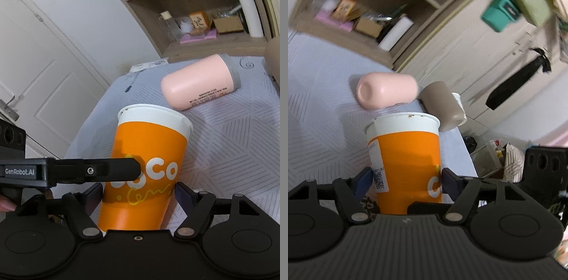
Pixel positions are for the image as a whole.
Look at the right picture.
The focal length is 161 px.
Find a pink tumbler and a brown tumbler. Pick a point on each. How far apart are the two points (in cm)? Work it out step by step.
Pink tumbler: pixel (386, 92), depth ≈ 23.5 cm
Brown tumbler: pixel (442, 105), depth ≈ 34.7 cm
Offset across the image ≈ 11.1 cm
Depth offset = 34.7 - 23.5 = 11.2 cm
Total distance = √(offset across the image² + depth offset²) = √(11.1² + 11.2²) = 15.8 cm
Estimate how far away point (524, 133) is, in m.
1.12
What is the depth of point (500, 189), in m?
0.08
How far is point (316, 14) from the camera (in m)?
0.45
